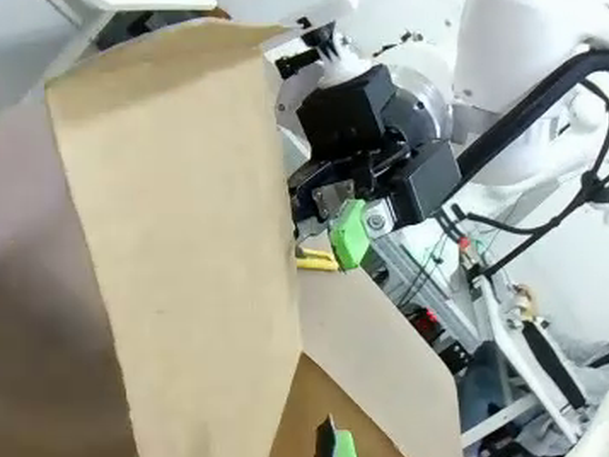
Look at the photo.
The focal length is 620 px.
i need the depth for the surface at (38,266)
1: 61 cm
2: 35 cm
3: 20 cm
2
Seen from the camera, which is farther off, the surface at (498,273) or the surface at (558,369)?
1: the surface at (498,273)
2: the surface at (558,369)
1
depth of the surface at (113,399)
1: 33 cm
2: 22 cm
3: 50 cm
1
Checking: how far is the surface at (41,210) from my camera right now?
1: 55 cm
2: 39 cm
2
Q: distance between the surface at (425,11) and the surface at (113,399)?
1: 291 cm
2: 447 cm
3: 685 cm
1
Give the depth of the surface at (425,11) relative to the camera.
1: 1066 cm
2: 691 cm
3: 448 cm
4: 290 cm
4
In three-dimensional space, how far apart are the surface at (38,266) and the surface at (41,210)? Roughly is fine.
5 cm
